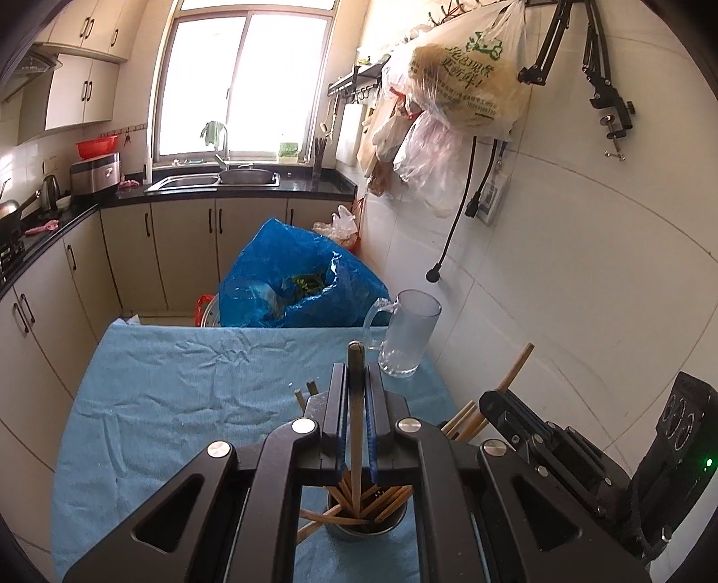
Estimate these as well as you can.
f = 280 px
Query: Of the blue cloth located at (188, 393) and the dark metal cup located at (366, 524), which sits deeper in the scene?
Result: The blue cloth is more distant.
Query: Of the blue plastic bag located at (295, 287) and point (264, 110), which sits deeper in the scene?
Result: Point (264, 110) is more distant.
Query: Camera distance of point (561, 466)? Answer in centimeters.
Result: I'd say 9.2 cm.
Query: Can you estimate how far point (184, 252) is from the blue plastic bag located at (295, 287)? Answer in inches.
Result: Roughly 34.7 in.
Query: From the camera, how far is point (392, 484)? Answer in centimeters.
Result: The camera is 6.7 cm from point (392, 484).
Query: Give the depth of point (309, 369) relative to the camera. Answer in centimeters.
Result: I'd estimate 48.2 cm.
